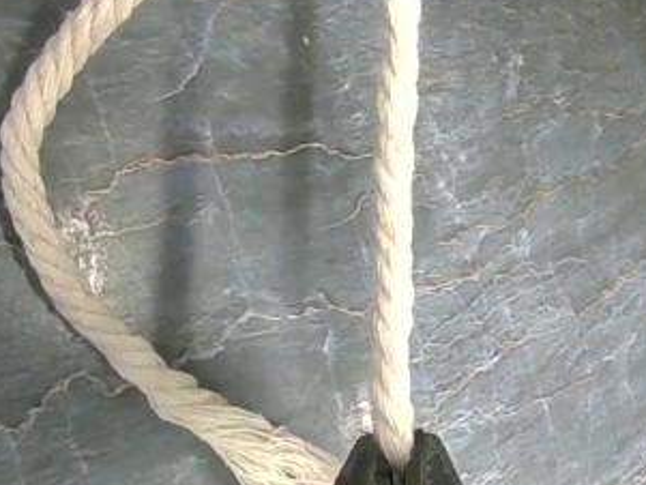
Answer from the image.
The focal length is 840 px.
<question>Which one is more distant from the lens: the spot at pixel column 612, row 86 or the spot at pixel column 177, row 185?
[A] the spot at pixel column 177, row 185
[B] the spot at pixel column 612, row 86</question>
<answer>[B]</answer>
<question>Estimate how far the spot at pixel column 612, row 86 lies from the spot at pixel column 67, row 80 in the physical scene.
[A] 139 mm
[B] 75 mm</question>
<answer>[A]</answer>
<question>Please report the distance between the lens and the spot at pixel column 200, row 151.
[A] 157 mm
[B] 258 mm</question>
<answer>[A]</answer>
